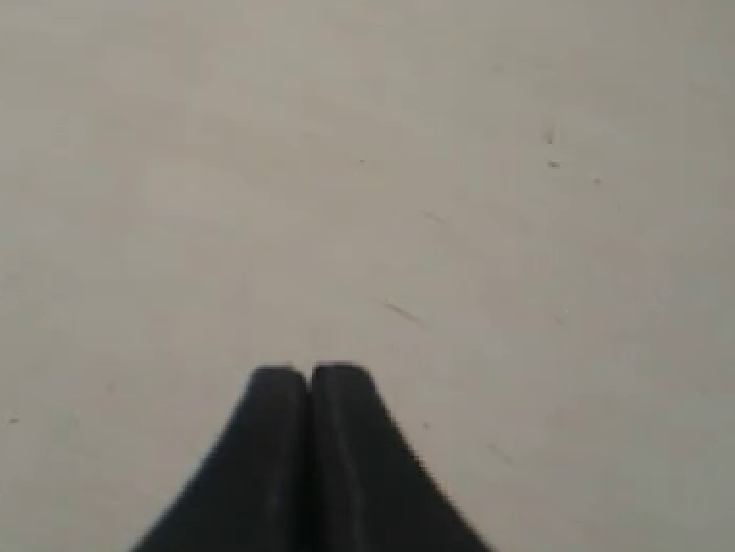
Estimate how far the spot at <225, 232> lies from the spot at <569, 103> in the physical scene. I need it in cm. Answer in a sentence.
The segment joining the spot at <569, 103> and the spot at <225, 232> has a length of 15.7cm.
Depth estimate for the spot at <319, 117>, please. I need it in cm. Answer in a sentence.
The camera sees the spot at <319, 117> at a depth of 38.5cm.
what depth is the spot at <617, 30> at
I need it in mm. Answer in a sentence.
In camera coordinates, the spot at <617, 30> has a depth of 444mm.
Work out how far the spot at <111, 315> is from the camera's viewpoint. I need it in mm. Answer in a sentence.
The range from the camera to the spot at <111, 315> is 331mm.
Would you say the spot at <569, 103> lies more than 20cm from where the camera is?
Yes
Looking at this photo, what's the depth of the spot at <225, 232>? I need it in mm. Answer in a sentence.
The spot at <225, 232> is at a depth of 354mm.
